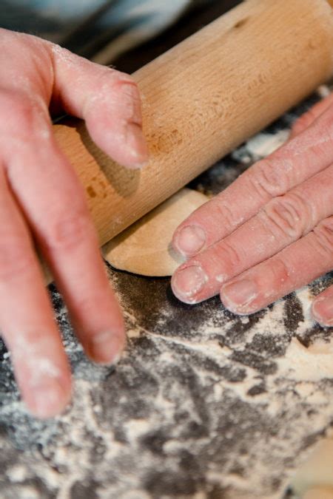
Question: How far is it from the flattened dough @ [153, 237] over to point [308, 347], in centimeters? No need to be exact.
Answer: approximately 9 cm

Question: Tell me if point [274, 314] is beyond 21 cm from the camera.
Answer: yes

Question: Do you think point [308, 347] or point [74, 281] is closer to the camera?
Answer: point [74, 281]

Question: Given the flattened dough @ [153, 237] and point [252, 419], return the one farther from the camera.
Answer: the flattened dough @ [153, 237]

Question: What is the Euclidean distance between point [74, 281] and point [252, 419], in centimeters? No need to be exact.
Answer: approximately 9 cm

